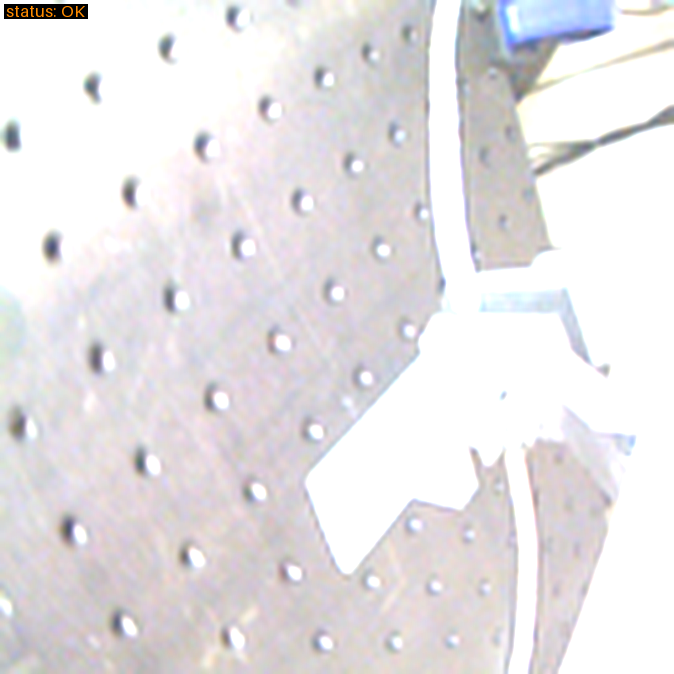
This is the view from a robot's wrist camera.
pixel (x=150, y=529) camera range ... 143mm
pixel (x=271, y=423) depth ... 168mm
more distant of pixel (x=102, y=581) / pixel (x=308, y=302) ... Pixel (x=308, y=302)
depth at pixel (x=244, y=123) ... 163mm
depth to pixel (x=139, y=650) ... 140mm
